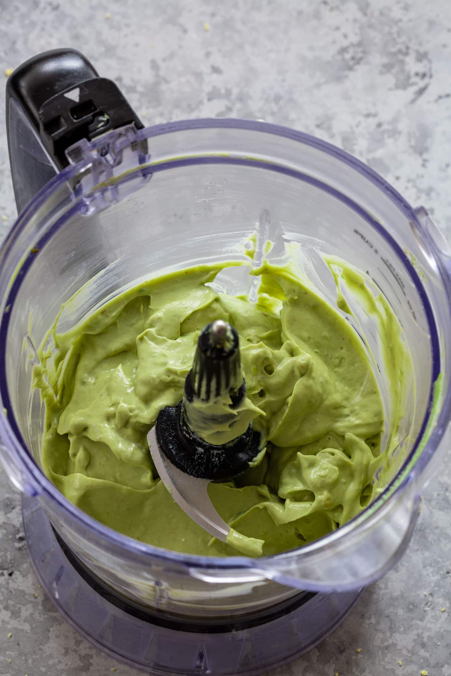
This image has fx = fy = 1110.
Range to the black plastic latch? I need it in cm. Round it. Don't use digits.
Forty-four centimetres
Quick one: is the green avocado dip under 30 centimetres wide?
Yes
What's the depth of the green avocado dip in this frame? I need it in cm. Round it. Don't use digits.
Fifty centimetres
